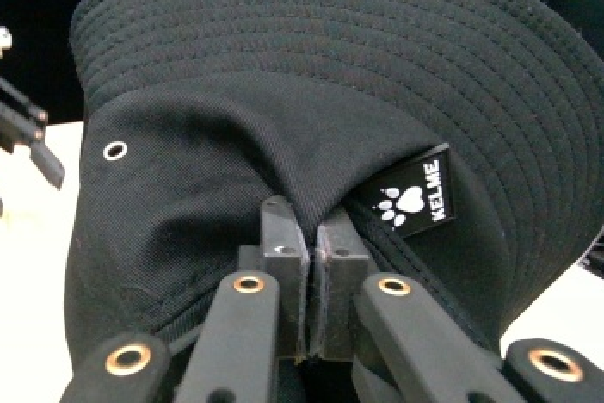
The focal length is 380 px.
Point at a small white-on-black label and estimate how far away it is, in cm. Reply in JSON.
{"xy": [406, 192], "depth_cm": 9.6}
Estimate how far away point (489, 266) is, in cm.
10.4
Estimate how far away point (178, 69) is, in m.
0.112
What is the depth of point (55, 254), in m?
0.361
